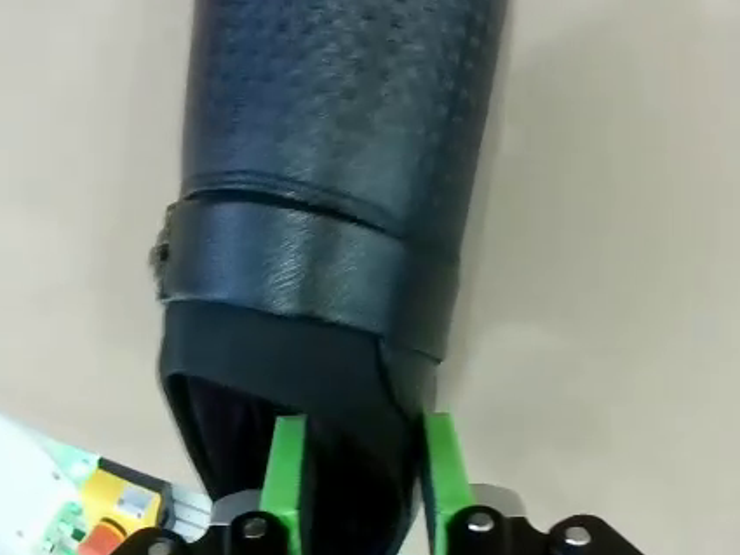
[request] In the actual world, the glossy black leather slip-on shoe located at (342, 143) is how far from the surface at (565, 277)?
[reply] 10.8 centimetres
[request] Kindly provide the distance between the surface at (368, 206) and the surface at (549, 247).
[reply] 9.2 centimetres
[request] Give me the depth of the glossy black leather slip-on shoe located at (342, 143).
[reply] 12.8 centimetres
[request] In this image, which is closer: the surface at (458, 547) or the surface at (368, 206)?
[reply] the surface at (458, 547)
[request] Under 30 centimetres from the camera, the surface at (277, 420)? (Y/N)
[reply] Y
